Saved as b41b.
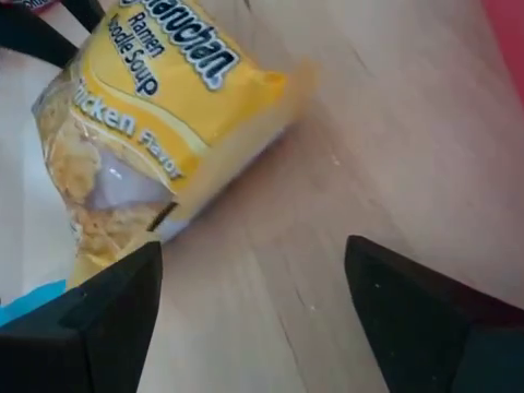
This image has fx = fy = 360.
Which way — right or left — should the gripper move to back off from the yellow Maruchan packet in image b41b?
right
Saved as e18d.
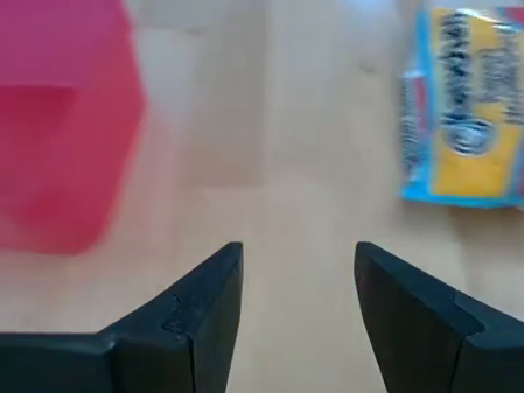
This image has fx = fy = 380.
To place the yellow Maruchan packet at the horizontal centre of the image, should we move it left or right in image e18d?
left
